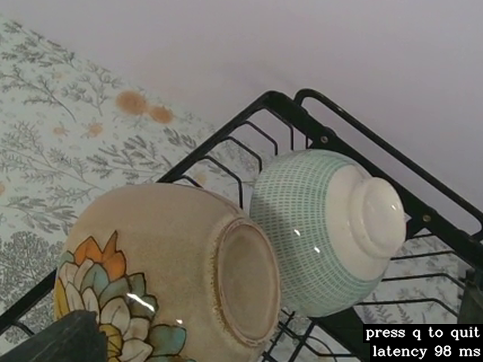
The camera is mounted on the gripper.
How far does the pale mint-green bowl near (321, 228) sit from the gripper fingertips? That's about 18.2 centimetres.
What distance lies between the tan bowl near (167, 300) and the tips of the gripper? It measures 10.4 centimetres.
